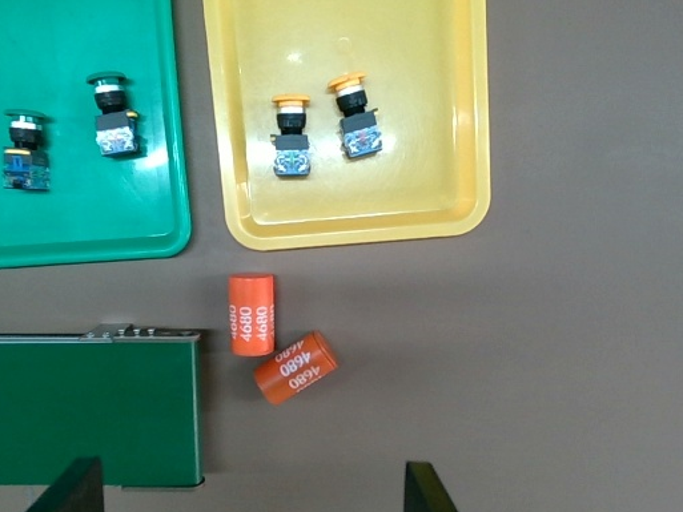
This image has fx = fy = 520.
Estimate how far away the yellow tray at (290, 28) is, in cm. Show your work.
True size ~ 26.7 cm
Opposite edges: (215, 108), (487, 100)
Size in the image = sqrt((487 - 215)**2 + (108 - 100)**2) = 272 px
Depth = focal length * true size / size in the image = 520 * 26.7 / 272 = 51.0 cm
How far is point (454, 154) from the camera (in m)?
0.529
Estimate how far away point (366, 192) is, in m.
0.539
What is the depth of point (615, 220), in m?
0.536
